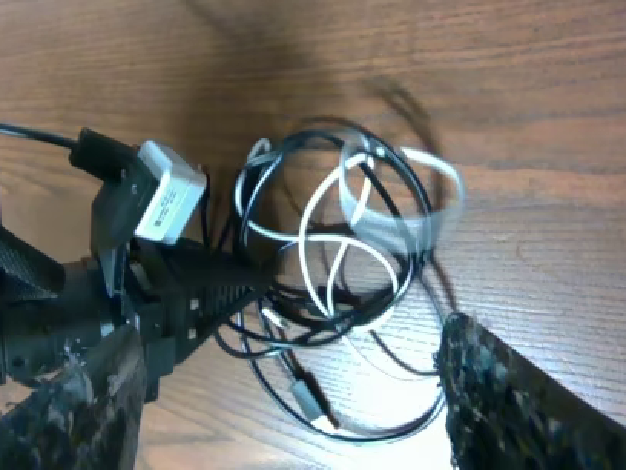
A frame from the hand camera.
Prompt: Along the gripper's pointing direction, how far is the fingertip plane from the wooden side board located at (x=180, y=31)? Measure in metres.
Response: 0.336 metres along the approach axis.

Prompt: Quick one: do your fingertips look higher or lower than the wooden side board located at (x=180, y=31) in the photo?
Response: In the photo, the fingertips appear lower than the wooden side board located at (x=180, y=31).

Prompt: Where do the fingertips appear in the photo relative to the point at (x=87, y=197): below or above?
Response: The fingertips appear below the point at (x=87, y=197) in the photo.

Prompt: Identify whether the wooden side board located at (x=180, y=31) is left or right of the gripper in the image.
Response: It's left for the wooden side board located at (x=180, y=31).

